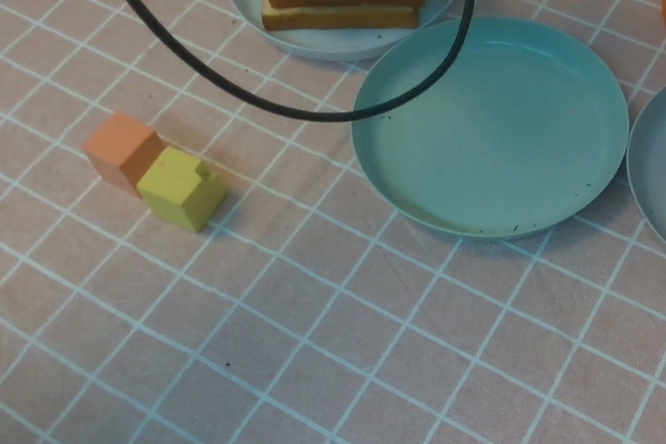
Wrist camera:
(1) Verify: width of the orange cube > 9.8 cm? Reply YES or NO.
Solution: NO
